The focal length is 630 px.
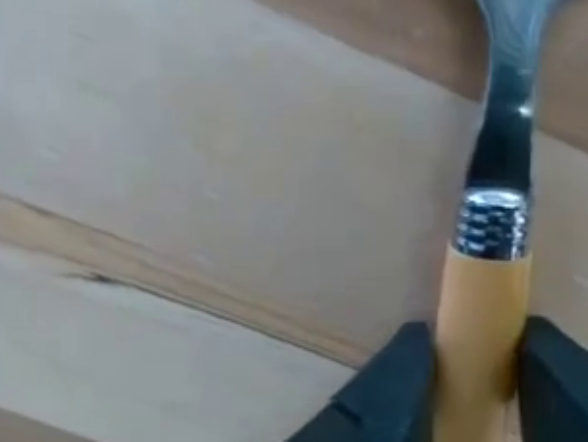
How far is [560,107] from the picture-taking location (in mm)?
88

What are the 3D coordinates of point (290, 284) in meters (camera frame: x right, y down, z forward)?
(0.000, 0.011, 0.108)

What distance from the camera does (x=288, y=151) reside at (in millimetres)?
100

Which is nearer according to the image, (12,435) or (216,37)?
(216,37)

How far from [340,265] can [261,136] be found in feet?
0.080

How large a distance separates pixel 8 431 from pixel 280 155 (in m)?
0.079

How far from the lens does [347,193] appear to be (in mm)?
100

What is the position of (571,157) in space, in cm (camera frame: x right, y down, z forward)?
(4.2, -1.0, 9.0)

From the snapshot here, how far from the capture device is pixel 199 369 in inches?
4.62

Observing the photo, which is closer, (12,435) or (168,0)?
(168,0)

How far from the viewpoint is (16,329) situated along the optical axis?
0.122 m

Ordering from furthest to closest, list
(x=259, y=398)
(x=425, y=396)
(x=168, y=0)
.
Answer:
(x=259, y=398) > (x=168, y=0) > (x=425, y=396)

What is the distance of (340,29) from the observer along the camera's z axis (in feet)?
0.300

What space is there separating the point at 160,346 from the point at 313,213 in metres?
0.038

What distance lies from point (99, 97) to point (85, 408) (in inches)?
2.33

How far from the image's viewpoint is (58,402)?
12.6 centimetres

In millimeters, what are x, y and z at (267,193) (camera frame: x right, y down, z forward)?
(-4, -4, 103)

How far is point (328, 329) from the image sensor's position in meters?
0.109

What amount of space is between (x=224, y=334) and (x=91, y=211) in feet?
0.098

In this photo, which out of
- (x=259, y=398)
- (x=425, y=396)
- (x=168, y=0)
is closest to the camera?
(x=425, y=396)

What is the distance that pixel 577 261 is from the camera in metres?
0.095

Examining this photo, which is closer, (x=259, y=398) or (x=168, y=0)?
(x=168, y=0)

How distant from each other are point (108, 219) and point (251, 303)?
1.06 inches
